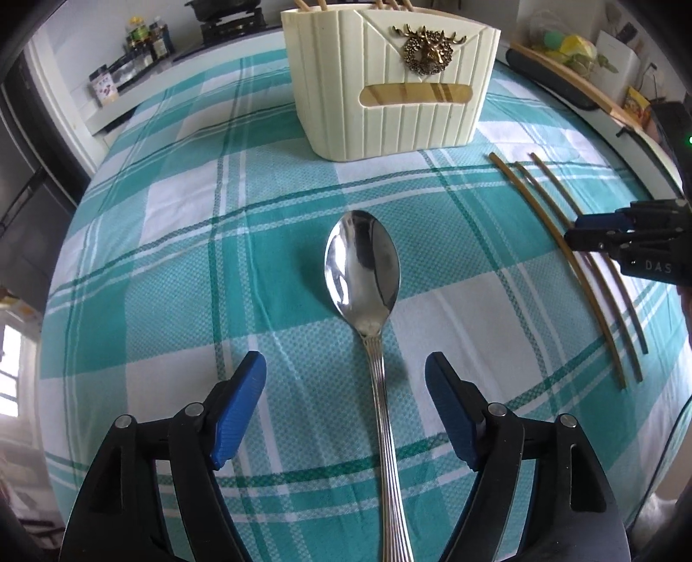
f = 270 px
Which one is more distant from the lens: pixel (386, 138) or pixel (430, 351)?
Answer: pixel (386, 138)
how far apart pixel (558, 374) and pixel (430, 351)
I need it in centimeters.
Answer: 8.9 cm
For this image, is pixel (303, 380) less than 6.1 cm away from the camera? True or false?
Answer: false
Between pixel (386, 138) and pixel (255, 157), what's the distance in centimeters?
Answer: 11.5 cm
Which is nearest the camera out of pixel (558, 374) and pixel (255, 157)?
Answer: pixel (558, 374)
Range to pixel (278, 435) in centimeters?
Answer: 11.5 cm
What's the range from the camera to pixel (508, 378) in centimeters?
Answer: 12.0 cm
